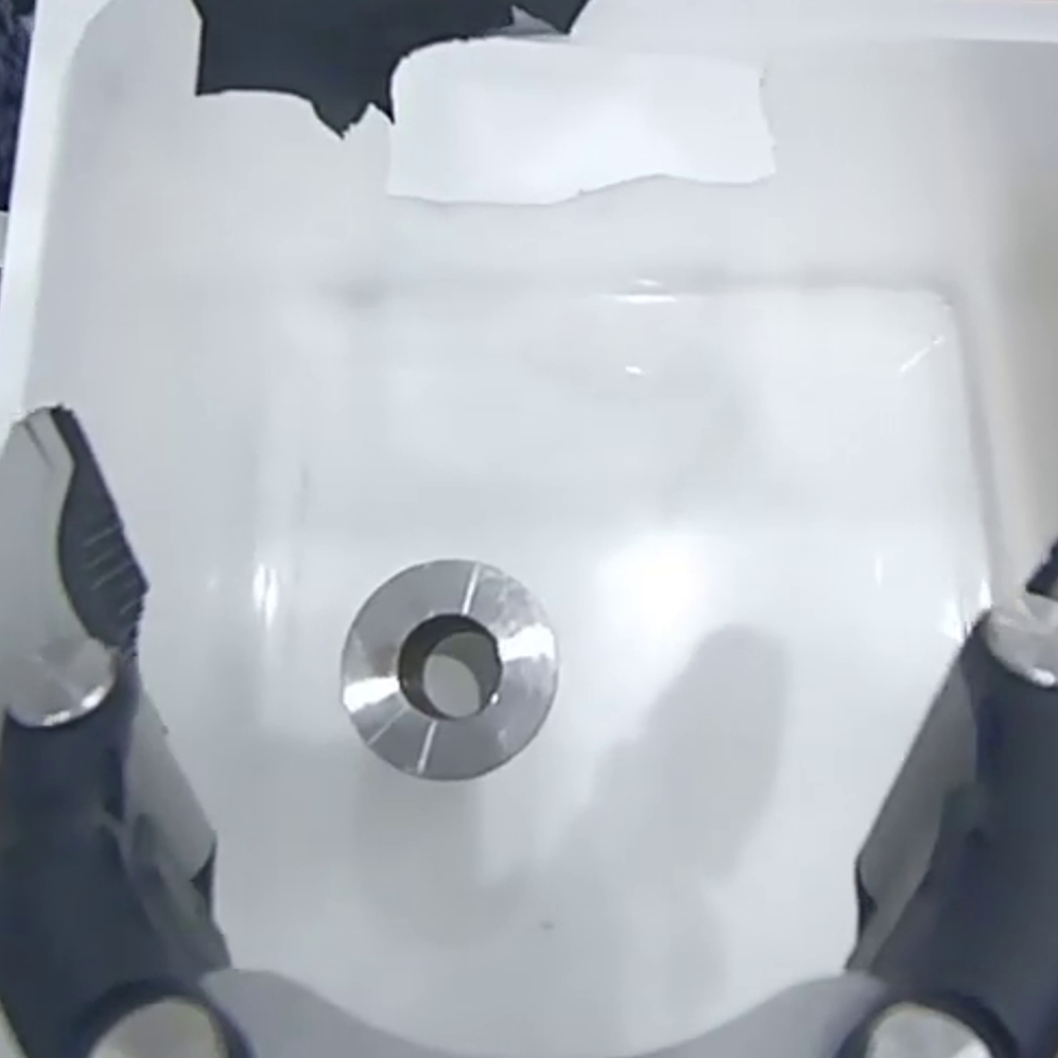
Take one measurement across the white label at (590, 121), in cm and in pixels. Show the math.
Actual span ≈ 7.0 cm
Opposite edges: (396, 121), (767, 121)
Span in pixels = 767 − 396 = 371 px
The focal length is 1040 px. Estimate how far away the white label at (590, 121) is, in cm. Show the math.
Depth = focal length × actual span / span in pixels = 1040 × 7.0 / 371 = 19.6 cm
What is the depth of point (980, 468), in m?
0.245
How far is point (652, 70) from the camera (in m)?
0.180
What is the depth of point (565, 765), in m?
0.225
